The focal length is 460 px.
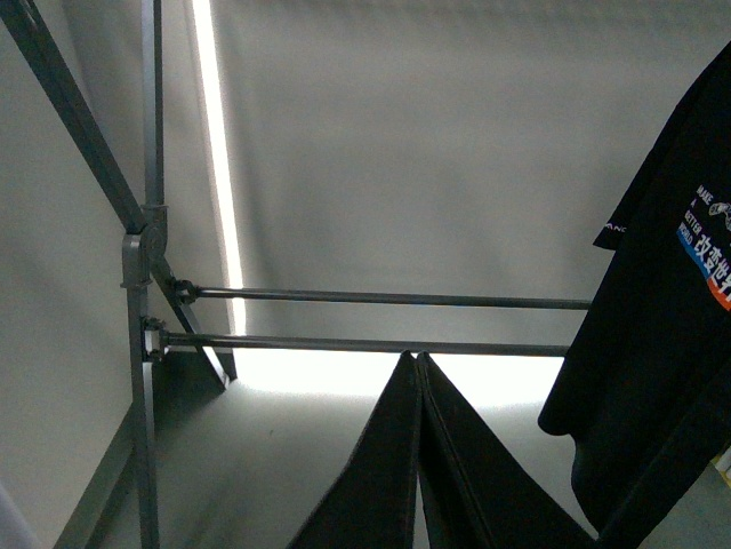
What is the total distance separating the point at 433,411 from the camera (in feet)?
0.261

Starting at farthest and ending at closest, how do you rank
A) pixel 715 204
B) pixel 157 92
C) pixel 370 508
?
1. pixel 157 92
2. pixel 715 204
3. pixel 370 508

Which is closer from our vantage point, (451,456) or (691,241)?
(451,456)

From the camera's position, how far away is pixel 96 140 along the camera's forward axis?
2.218ft

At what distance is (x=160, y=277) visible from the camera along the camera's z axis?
3.461ft

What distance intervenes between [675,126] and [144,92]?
91.5cm

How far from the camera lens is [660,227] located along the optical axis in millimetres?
647

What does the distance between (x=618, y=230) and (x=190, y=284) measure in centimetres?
93.2

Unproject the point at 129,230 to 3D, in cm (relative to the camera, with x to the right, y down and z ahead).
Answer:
(-45.4, -9.7, 87.3)

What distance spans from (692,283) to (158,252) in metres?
0.953

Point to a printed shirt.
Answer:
[663,297]

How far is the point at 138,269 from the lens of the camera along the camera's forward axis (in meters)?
0.885

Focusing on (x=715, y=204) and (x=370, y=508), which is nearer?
(x=370, y=508)

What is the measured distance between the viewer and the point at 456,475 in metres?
0.067

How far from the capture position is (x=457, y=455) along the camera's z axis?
6.9 centimetres

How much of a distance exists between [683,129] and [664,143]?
3.9 cm

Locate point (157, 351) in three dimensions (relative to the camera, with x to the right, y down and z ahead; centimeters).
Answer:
(-44.8, 15.2, 97.7)

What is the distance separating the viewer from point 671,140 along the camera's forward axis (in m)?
0.649
